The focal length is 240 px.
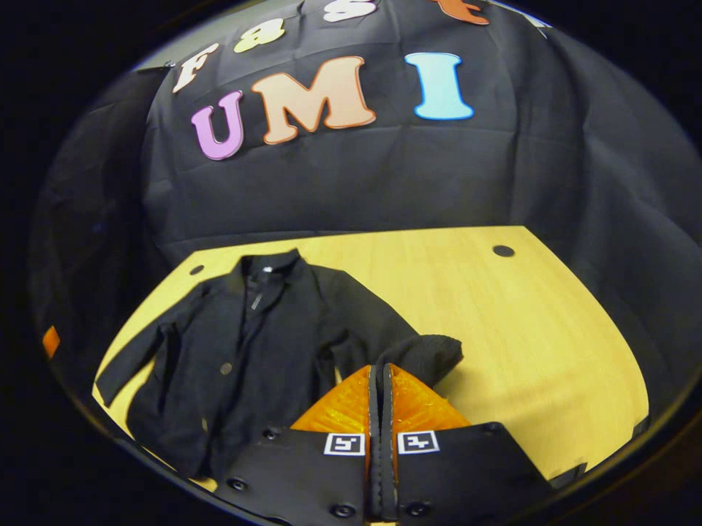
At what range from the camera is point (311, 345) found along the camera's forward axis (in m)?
0.29

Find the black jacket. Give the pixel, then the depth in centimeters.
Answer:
(254,343), 31.4 centimeters

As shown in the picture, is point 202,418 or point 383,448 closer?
point 383,448

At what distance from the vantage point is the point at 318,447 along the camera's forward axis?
0.06 metres

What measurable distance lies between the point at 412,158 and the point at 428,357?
602 mm

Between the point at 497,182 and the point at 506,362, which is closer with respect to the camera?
the point at 506,362

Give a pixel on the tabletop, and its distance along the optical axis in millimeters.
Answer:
(531,321), 280 millimeters

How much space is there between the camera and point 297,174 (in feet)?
2.28

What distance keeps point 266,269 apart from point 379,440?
1.536 feet

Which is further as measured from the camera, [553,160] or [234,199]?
[234,199]

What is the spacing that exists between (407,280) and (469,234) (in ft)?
0.84

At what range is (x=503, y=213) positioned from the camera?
591mm

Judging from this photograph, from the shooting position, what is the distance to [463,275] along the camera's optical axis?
0.41 meters

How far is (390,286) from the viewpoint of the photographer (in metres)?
0.41

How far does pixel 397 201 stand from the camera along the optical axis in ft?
2.18

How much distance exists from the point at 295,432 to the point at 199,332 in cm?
37.1

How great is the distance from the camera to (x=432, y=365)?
160 mm

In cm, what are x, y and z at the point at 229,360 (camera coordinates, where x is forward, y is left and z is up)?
(27.9, 17.4, -14.8)

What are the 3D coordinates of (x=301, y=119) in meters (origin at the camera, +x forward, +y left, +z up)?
(0.600, 0.159, 0.497)
